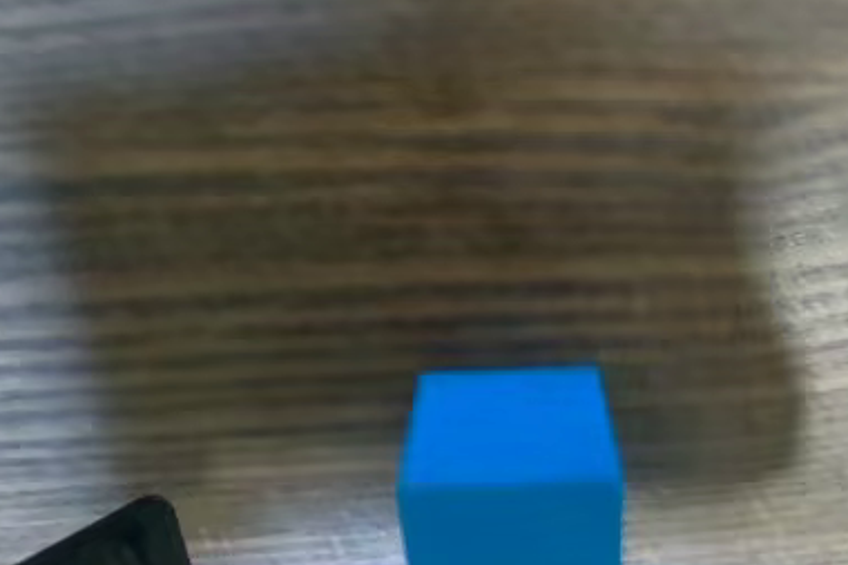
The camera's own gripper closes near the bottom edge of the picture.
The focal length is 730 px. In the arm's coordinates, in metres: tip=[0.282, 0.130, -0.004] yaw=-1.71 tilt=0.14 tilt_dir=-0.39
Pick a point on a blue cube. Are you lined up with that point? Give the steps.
Blue cube: at (512, 472)
Spot straight below the gripper: (518, 544)
Offset right in the picture ≈ -0.002 m
Offset up in the picture ≈ 0.018 m
Picture right, in the arm's axes = (cos(yaw), sin(yaw)) = (cos(-1.71), sin(-1.71)) = (-0.139, -0.990)
Picture up, in the arm's axes = (-sin(yaw), cos(yaw)) = (0.990, -0.139)
Move = offset right × picture right + offset up × picture up = -0.002 × (-0.139, -0.990) + 0.018 × (0.990, -0.139) = (0.018, -0.001) m
Goal = tip + move = (0.282, 0.130) + (0.018, -0.001) = (0.300, 0.129) m
Length of the move = √(0.018² + (-0.001)²) = 0.018 m
Lined up (within 0.02 m)? 0.018 < 0.02, so yes
